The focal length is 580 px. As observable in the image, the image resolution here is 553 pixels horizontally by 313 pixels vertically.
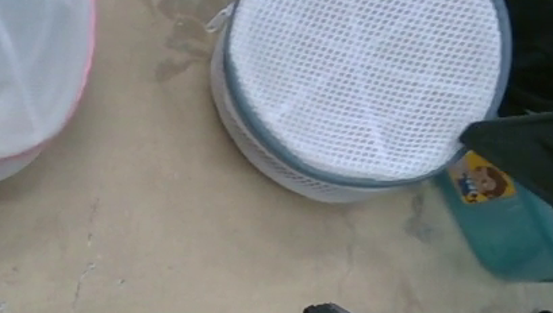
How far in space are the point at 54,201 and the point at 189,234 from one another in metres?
0.090

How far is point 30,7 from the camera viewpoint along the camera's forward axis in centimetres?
23.4

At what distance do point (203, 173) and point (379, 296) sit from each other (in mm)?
169

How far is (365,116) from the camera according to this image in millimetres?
352

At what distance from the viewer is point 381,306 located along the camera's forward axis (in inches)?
17.60

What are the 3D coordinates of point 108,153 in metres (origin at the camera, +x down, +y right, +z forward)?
(-0.003, -0.103, 0.347)

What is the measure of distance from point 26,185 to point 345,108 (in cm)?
18.7

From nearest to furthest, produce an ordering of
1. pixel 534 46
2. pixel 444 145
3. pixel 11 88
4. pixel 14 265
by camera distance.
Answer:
pixel 11 88
pixel 14 265
pixel 444 145
pixel 534 46

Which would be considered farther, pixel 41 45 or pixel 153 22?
pixel 153 22

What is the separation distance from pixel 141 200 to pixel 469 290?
30.9 centimetres

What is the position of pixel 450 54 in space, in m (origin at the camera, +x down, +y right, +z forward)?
(-0.057, 0.097, 0.364)

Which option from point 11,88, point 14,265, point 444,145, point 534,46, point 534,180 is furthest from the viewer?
point 534,46

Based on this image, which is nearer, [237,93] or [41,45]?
[41,45]

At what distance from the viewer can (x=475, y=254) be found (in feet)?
1.735

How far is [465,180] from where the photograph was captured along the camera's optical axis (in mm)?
498

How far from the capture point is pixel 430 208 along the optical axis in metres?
0.519

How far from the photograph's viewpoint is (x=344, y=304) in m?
0.425

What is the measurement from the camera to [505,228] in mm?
491

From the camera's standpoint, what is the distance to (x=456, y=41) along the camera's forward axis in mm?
365

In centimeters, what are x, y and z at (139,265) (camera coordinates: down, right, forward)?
(6.4, -8.2, 33.5)

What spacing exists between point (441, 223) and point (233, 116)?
9.81 inches

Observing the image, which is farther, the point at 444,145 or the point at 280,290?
the point at 280,290

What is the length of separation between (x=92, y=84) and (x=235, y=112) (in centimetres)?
9.3
